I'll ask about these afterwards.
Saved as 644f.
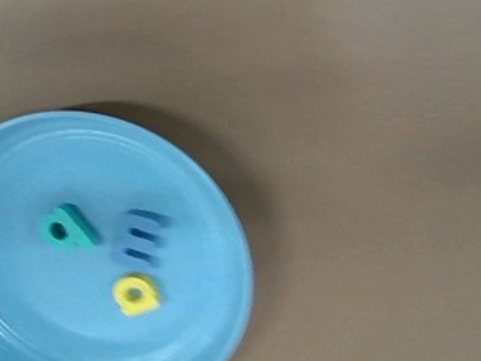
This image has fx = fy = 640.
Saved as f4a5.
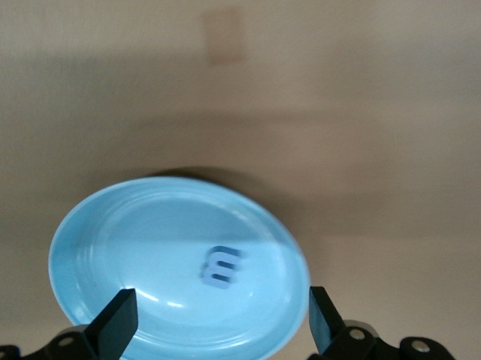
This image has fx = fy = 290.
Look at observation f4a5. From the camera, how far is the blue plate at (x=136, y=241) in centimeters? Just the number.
22.8
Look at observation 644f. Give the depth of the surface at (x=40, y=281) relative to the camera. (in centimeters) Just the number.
39.6
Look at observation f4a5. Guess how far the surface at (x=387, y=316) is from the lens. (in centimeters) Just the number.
26.1
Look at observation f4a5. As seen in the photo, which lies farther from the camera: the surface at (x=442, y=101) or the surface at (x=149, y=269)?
surface at (x=149, y=269)
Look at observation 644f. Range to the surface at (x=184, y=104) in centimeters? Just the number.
35.2
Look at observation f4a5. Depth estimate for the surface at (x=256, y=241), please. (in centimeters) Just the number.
22.5
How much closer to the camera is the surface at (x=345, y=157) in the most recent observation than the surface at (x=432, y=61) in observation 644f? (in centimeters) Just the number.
13.5
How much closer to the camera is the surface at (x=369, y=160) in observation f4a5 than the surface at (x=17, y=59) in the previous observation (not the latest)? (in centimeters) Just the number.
15.0
